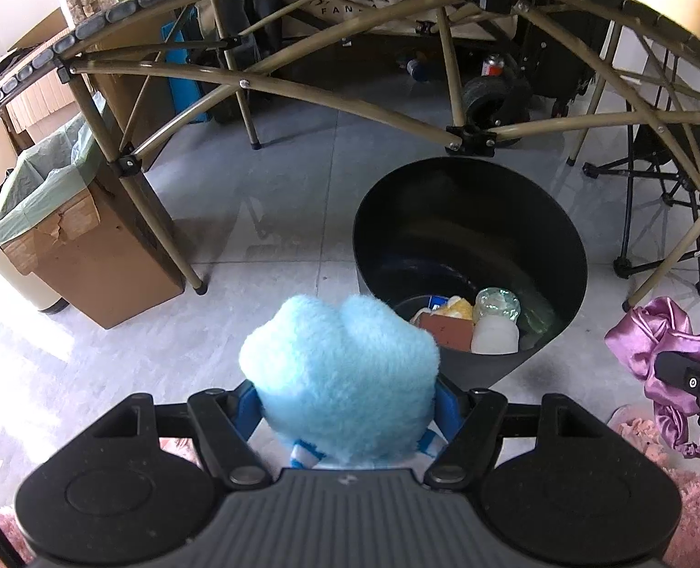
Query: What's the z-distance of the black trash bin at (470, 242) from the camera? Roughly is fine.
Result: 42 centimetres
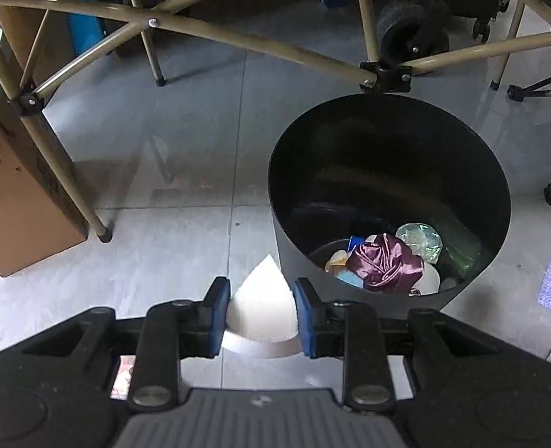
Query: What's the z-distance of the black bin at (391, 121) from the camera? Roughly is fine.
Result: 38 centimetres
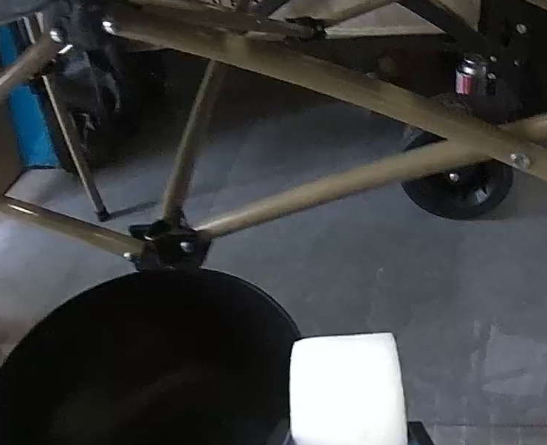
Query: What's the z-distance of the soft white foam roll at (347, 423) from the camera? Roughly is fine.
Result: 12 centimetres
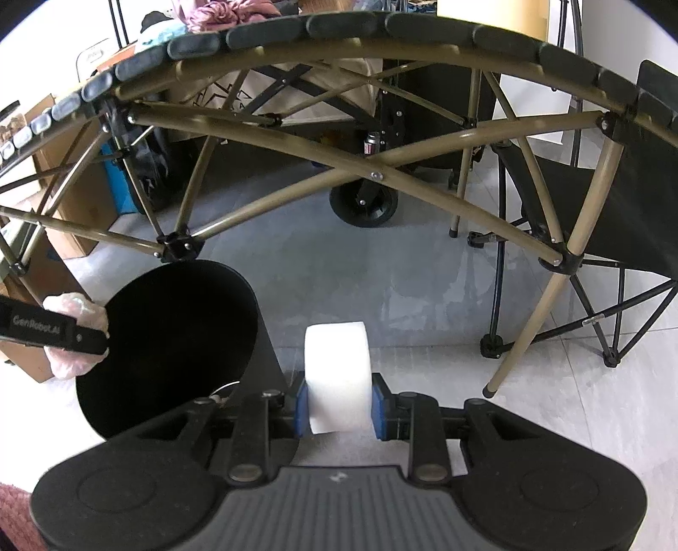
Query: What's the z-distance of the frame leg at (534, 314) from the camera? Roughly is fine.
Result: 32 centimetres
